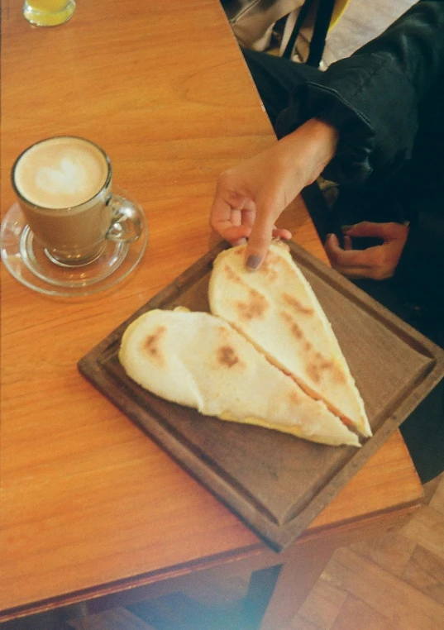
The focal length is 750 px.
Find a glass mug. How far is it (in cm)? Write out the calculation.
Pixel: (73, 200)
Endpoints: (33, 145), (104, 246)
Apparent size = sqrt((104 - 33)^2 + (246 - 145)^2) = 123 px
Real size: about 10.3 cm
Depth = focal length * real size / apparent size = 750 * 10.3 / 123 = 62.8 cm
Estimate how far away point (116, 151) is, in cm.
73.7
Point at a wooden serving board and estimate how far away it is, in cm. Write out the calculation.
Pixel: (267, 454)
Endpoints: (148, 434), (443, 369)
Apparent size = sqrt((443 - 148)^2 + (434 - 369)^2) = 302 px
Real size: about 23.9 cm
Depth = focal length * real size / apparent size = 750 * 23.9 / 302 = 59.4 cm
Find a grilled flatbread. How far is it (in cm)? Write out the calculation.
Pixel: (222, 375)
Endpoints: (126, 331), (359, 443)
Apparent size = sqrt((359 - 126)^2 + (443 - 331)^2) = 259 px
Real size: about 20.8 cm
Depth = focal length * real size / apparent size = 750 * 20.8 / 259 = 60.2 cm
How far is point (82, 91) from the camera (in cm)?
77.6
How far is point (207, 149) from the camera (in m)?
0.747
